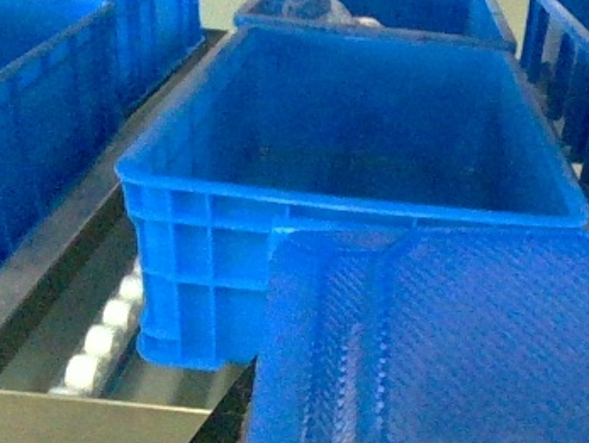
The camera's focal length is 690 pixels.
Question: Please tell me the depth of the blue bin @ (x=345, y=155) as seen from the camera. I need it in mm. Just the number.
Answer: 859

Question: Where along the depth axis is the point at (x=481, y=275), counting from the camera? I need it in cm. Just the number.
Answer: 7.0

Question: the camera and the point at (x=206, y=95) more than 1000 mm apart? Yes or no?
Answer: no

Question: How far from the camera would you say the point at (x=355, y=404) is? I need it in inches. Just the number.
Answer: 2.5

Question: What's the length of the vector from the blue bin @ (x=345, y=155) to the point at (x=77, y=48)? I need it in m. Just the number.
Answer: 0.323

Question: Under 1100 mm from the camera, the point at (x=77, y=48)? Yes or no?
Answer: yes

